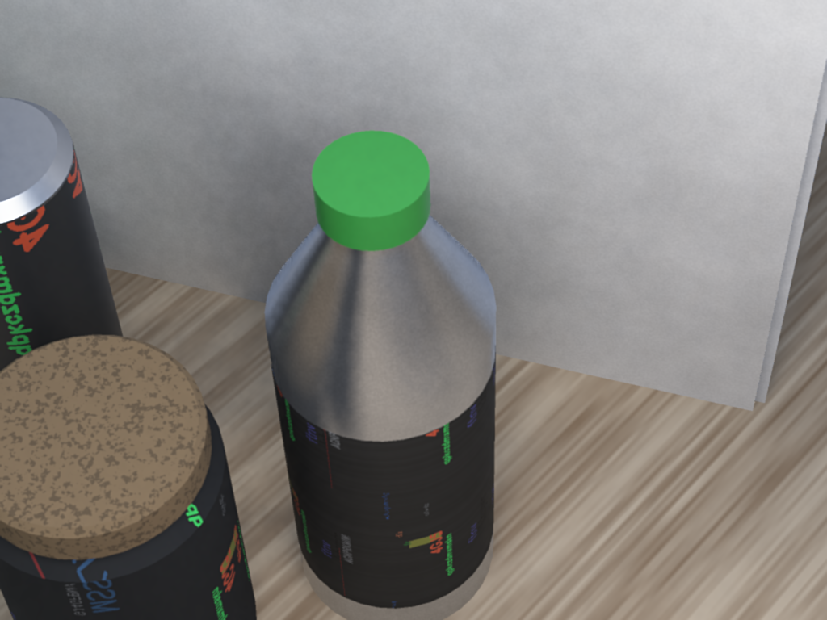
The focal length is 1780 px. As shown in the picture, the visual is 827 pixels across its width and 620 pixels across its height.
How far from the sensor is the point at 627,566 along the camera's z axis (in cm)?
58.9

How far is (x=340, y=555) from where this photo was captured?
0.547 meters

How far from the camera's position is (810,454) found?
61.4cm

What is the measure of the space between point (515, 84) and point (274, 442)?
0.540 ft

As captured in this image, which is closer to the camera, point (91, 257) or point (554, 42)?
point (554, 42)

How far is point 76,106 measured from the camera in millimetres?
606

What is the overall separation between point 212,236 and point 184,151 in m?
0.043

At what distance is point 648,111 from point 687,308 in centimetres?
9.0

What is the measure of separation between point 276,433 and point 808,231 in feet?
0.713

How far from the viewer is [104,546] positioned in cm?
47.2

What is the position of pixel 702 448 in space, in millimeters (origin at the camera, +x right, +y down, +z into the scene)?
(100, 48, 617)

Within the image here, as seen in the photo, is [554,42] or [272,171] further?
[272,171]

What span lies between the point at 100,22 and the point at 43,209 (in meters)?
0.078

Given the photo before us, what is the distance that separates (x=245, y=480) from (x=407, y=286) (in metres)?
0.172

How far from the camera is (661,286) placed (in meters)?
0.588

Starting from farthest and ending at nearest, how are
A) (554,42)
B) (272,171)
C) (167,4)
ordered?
1. (272,171)
2. (167,4)
3. (554,42)

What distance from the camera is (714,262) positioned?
1.875ft

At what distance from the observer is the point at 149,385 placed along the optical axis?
0.495 m

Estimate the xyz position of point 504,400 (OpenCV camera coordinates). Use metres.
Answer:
(0.032, 0.032, 0.632)

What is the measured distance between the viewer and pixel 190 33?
0.561 m

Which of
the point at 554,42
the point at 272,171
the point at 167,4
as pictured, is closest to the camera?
the point at 554,42

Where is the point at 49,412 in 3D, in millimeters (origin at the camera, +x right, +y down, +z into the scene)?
(-100, 28, 490)

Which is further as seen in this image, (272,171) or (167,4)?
(272,171)
